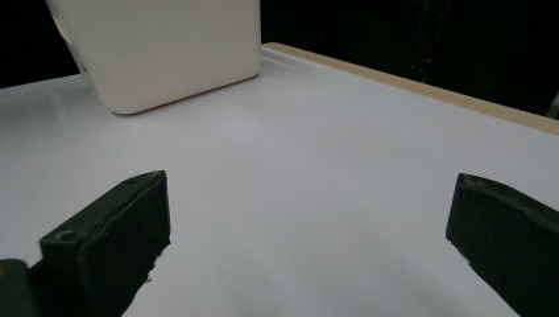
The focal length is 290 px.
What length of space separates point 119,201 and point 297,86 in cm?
40.0

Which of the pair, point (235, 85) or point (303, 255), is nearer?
point (303, 255)

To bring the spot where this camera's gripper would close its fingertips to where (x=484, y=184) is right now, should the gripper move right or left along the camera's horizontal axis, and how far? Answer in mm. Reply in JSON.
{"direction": "right", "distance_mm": 48}

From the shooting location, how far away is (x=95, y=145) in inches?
12.63

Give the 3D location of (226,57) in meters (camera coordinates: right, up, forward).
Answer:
(-0.077, 0.146, 0.414)

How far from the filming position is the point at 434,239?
206 millimetres

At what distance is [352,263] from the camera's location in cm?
19.2

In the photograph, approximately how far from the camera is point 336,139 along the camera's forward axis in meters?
0.32

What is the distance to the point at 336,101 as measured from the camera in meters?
0.40

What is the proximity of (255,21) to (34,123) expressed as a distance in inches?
12.78

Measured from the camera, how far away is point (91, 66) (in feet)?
1.07

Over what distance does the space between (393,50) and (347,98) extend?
1185 mm

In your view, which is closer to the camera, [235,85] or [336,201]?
[336,201]

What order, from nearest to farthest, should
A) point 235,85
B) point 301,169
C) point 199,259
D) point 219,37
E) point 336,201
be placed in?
point 199,259 → point 336,201 → point 301,169 → point 219,37 → point 235,85

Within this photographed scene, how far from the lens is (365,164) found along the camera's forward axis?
280mm

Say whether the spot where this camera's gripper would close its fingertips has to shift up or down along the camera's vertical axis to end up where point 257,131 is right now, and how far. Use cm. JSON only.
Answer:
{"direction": "up", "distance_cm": 3.8}

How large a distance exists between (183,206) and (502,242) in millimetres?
216

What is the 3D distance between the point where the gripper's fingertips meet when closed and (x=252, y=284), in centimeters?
10.4

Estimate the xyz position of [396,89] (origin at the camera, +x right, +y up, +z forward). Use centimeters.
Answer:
(17.6, 10.3, 42.9)

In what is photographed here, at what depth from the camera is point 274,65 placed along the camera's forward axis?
53.3cm

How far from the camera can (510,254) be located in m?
0.07

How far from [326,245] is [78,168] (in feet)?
0.84

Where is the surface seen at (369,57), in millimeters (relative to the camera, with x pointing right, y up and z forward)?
(452, 501, 1422)

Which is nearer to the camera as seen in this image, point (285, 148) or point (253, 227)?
point (253, 227)

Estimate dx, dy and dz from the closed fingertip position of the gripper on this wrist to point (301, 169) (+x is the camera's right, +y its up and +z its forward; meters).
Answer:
(0.012, -0.005, 0.163)

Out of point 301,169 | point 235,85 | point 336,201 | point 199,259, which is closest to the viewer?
point 199,259

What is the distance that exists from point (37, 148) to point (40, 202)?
108 mm
